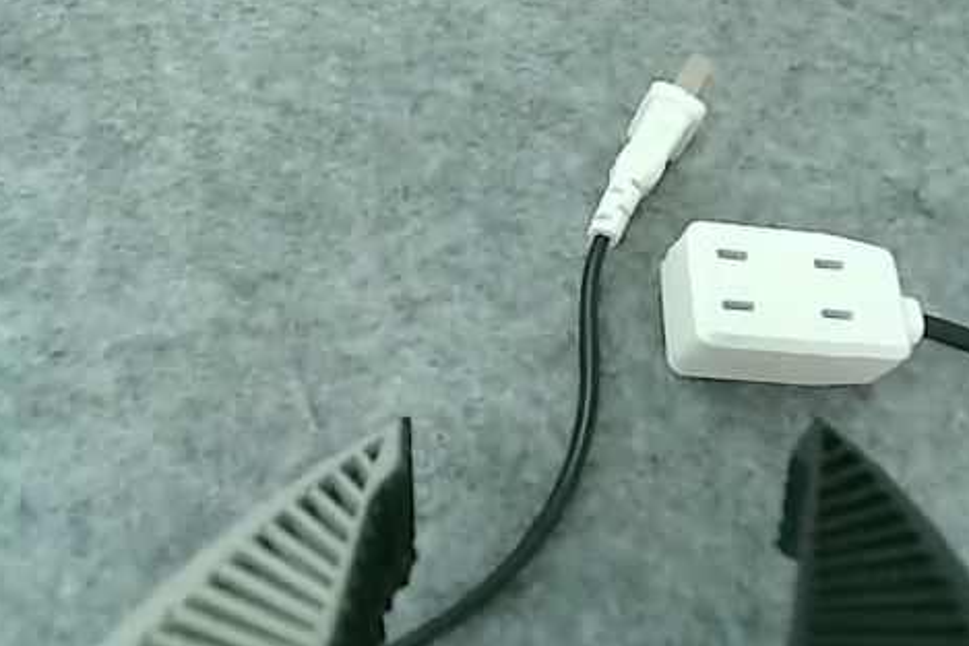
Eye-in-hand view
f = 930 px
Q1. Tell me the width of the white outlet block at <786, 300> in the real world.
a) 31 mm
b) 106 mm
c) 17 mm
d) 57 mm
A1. a)

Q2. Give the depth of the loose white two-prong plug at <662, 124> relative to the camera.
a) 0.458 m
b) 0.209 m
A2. b)

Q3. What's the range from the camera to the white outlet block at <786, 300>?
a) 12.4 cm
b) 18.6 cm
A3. b)

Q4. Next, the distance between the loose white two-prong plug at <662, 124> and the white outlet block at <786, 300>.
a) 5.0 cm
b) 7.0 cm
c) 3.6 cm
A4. a)

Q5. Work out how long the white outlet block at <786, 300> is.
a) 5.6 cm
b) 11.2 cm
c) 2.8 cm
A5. a)

